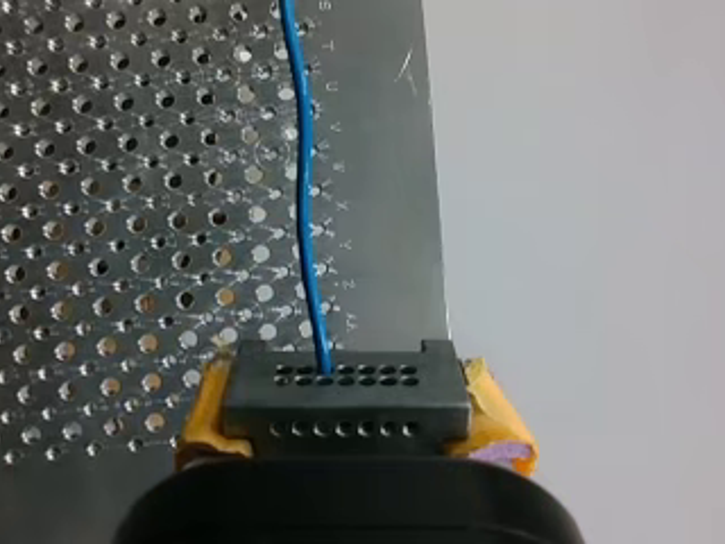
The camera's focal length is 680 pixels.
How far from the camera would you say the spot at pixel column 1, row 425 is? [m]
0.328 m.
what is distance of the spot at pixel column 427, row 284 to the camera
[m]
0.351 m.
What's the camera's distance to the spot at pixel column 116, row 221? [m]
0.334 m.
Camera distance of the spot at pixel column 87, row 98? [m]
0.334 m.
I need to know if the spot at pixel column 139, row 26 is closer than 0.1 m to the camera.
Nope.
